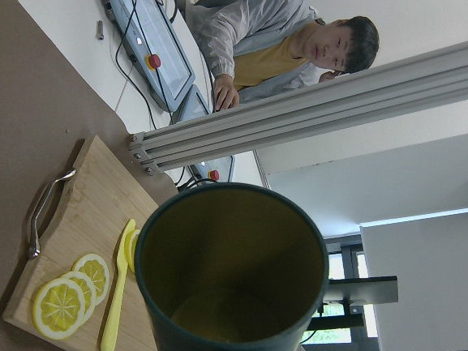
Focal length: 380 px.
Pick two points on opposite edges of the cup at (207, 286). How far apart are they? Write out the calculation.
Physical size ≈ 7.3 cm
Edges: (139, 286), (325, 286)
Apparent size = 325 - 139 = 186 px
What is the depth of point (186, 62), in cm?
101.0
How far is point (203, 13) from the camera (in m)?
1.570
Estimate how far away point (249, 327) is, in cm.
20.5
